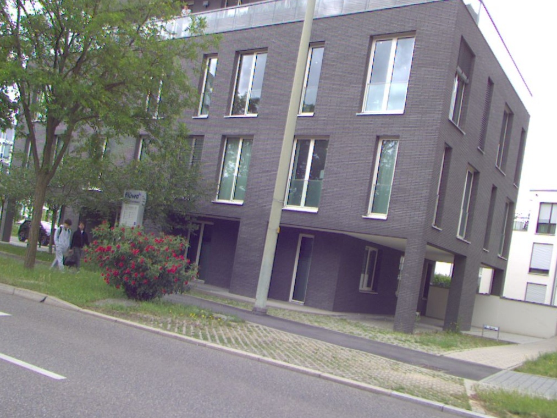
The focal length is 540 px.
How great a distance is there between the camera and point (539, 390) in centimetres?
939

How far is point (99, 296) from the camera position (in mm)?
11171

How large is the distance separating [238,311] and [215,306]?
26.5 inches

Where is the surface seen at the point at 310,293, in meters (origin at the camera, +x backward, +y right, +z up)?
(-20.88, 1.23, -3.19)

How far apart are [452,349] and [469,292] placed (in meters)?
8.18

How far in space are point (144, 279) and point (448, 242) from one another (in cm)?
1183

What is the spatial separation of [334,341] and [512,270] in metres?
32.8

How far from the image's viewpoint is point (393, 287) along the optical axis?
24.6 m

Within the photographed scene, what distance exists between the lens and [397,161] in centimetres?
1819

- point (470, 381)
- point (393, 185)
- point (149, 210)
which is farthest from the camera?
point (149, 210)

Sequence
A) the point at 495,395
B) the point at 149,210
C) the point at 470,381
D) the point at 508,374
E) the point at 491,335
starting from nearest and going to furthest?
the point at 495,395 → the point at 470,381 → the point at 508,374 → the point at 149,210 → the point at 491,335

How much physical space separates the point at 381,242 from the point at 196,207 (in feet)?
25.6

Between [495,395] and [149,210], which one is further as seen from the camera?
[149,210]

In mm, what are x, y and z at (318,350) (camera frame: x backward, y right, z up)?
(-10003, 744, -2546)

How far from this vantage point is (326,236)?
20.9m

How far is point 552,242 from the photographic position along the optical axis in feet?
126

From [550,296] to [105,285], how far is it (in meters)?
34.2

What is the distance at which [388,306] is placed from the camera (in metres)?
24.2

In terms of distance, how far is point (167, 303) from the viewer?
1361 cm

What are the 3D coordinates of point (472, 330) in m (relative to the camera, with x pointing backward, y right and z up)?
(-23.44, 8.53, -5.12)

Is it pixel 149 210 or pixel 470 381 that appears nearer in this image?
pixel 470 381

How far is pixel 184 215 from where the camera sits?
70.7ft

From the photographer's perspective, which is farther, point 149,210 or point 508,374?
point 149,210
